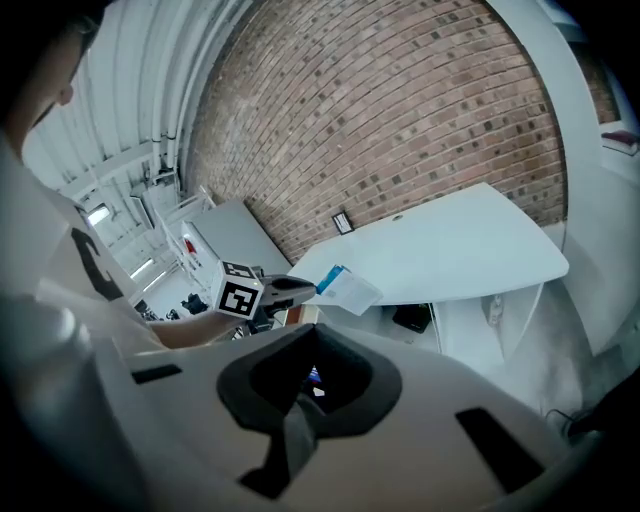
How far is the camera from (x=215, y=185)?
4.800 feet

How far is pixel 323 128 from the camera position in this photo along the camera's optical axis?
701 millimetres

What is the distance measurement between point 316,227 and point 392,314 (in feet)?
3.069

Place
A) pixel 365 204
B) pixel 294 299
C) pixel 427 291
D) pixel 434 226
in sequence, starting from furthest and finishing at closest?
pixel 365 204 > pixel 434 226 > pixel 427 291 > pixel 294 299

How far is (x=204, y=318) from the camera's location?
234 millimetres

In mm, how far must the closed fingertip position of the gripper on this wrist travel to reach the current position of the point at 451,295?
352

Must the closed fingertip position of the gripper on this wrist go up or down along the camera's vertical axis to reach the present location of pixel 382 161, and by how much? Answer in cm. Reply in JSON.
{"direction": "up", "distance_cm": 53.1}

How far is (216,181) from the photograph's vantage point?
1.412 m

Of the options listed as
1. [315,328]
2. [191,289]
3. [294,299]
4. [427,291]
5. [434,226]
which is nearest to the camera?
[315,328]

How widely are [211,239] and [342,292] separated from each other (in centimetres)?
114.2

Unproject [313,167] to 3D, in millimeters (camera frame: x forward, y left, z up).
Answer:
(877, 25, 540)

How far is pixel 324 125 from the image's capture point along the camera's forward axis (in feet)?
2.256

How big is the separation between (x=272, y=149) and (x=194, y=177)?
155.3cm

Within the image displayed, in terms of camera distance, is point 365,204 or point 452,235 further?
point 365,204

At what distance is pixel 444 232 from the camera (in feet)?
1.412

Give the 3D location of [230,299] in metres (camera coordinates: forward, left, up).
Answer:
(0.208, 0.133, -0.071)

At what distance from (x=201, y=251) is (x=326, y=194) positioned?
1061 mm

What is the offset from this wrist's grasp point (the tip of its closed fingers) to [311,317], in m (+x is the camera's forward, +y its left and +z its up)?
(0.781, 0.030, -0.344)

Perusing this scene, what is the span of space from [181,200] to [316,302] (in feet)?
9.953

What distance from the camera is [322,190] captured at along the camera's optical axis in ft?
3.107

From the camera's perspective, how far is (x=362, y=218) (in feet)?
3.074

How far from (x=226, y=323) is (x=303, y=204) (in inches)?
38.53

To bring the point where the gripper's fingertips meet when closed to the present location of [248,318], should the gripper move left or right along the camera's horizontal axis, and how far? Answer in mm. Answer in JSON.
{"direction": "left", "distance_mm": 107}

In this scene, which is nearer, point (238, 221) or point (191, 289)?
point (238, 221)

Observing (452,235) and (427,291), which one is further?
(452,235)

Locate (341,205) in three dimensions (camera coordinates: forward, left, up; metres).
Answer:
(0.952, -0.157, 0.311)

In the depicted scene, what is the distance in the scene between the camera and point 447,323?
449 millimetres
